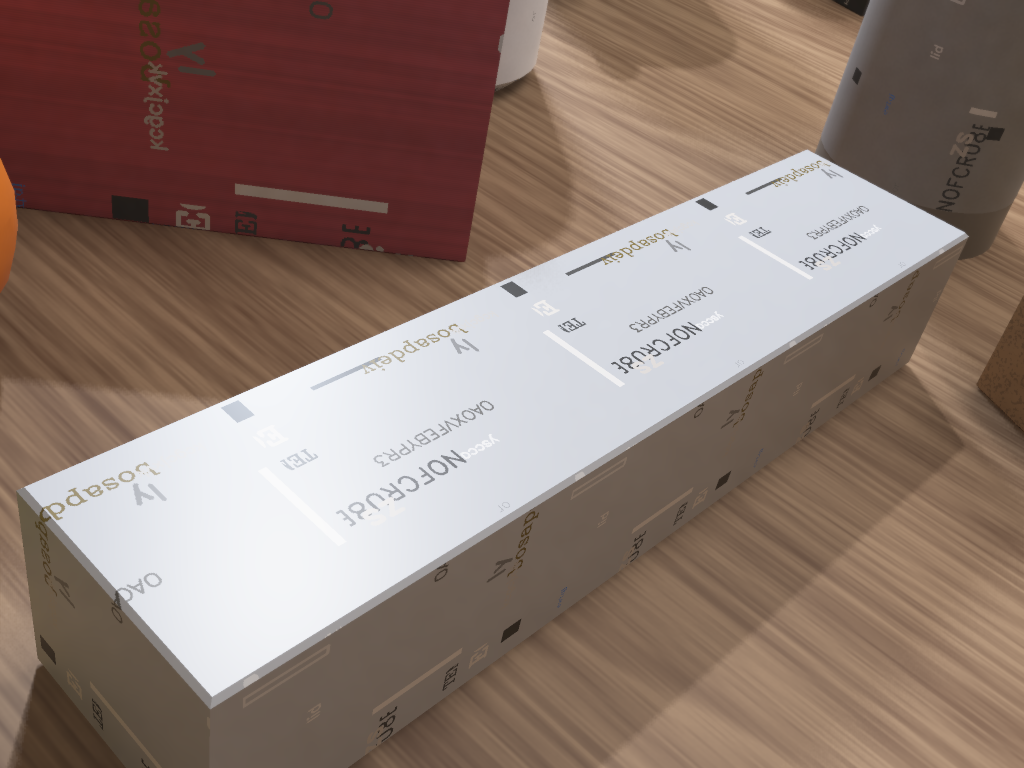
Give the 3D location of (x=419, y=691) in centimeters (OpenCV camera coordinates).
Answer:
(-1.4, 4.5, 17.3)

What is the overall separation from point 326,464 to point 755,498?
0.10m

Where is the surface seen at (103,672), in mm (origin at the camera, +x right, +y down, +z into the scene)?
(-54, 38, 155)

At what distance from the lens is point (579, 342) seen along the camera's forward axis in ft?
0.65

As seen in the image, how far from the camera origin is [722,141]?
1.169ft

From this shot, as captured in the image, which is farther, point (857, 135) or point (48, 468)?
point (857, 135)

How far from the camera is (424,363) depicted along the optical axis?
7.36 inches

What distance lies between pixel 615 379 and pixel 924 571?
7.8cm

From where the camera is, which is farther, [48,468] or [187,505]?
[48,468]

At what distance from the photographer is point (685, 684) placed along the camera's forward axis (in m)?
0.19

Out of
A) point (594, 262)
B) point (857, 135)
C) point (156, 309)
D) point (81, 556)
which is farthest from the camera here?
point (857, 135)

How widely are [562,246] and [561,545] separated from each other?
126 millimetres

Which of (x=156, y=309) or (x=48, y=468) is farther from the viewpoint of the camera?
(x=156, y=309)

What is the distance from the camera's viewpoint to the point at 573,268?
0.22 metres

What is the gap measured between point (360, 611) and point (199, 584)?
0.066 ft

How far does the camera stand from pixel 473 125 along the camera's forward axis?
25.6cm

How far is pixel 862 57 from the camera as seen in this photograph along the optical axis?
1.016 ft

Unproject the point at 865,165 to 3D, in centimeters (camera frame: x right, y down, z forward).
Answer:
(9.5, -5.8, 31.4)

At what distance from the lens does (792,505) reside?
0.23 m

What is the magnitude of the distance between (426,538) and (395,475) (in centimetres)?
1.3

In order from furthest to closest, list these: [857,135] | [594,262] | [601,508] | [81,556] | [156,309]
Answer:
1. [857,135]
2. [156,309]
3. [594,262]
4. [601,508]
5. [81,556]

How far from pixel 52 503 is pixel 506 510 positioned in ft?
0.20

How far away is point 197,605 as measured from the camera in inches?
5.61
